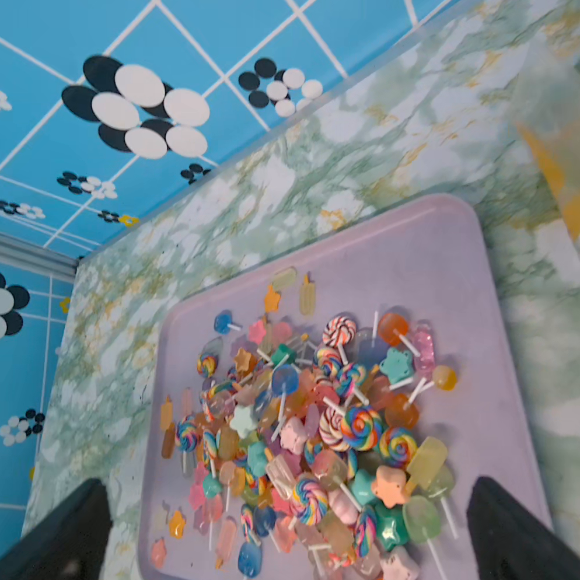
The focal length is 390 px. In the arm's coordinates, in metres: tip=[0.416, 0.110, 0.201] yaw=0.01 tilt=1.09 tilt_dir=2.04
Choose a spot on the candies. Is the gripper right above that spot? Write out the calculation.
Candies: pixel (332, 438)
Going straight down, the gripper lands at: (489, 492)
Error right in the picture ≈ -0.082 m
Error up in the picture ≈ 0.028 m
Picture right, in the arm's axes = (cos(yaw), sin(yaw)) = (cos(0.01), sin(0.01)) = (1.000, 0.010)
Picture up, in the arm's axes = (-sin(yaw), cos(yaw)) = (-0.010, 1.000)
Move = error right × picture right + error up × picture up = -0.082 × (1.000, 0.010) + 0.028 × (-0.010, 1.000) = (-0.082, 0.027) m
New position = tip + move = (0.416, 0.110) + (-0.082, 0.027) = (0.334, 0.137) m
Length of the move = √((-0.082)² + 0.027²) = 0.086 m
Lined up (within 0.02 m)? 0.086 ≥ 0.02, so no
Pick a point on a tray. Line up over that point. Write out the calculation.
Tray: pixel (423, 255)
Going straight down, the gripper lands at: (489, 492)
Error right in the picture ≈ -0.012 m
Error up in the picture ≈ 0.144 m
Picture right, in the arm's axes = (cos(yaw), sin(yaw)) = (cos(0.01), sin(0.01)) = (1.000, 0.010)
Picture up, in the arm's axes = (-sin(yaw), cos(yaw)) = (-0.010, 1.000)
Move = error right × picture right + error up × picture up = -0.012 × (1.000, 0.010) + 0.144 × (-0.010, 1.000) = (-0.013, 0.144) m
New position = tip + move = (0.416, 0.110) + (-0.013, 0.144) = (0.403, 0.254) m
Length of the move = √((-0.013)² + 0.144²) = 0.145 m
Lined up already (within 0.02 m)? 0.145 ≥ 0.02, so no
